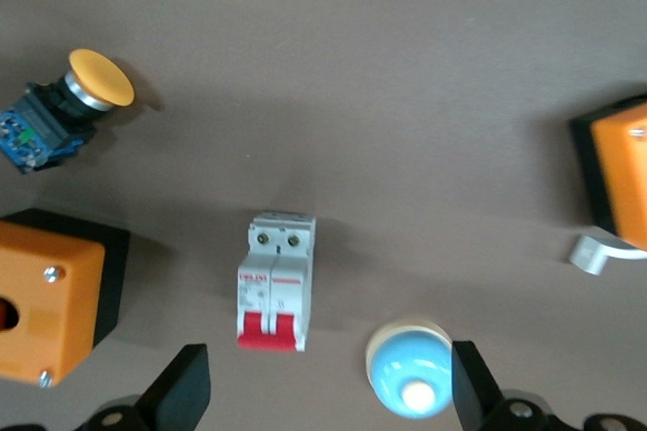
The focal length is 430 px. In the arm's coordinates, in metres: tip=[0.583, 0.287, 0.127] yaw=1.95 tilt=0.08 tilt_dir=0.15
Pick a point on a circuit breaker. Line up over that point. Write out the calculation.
Circuit breaker: at (275, 276)
Spot straight below the gripper: (344, 245)
Error right in the image ≈ -0.034 m
Error up in the image ≈ 0.004 m
Image right, in the arm's axes = (cos(yaw), sin(yaw)) = (cos(1.95), sin(1.95)) = (-0.370, 0.929)
Image up, in the arm's axes = (-sin(yaw), cos(yaw)) = (-0.929, -0.370)
Move = error right × image right + error up × image up = -0.034 × (-0.370, 0.929) + 0.004 × (-0.929, -0.370) = (0.009, -0.033) m
New position = tip + move = (0.583, 0.287) + (0.009, -0.033) = (0.592, 0.254) m
Length of the move = √(0.009² + (-0.033)²) = 0.034 m
Lined up before moving (within 0.02 m)? 0.034 ≥ 0.02, so no
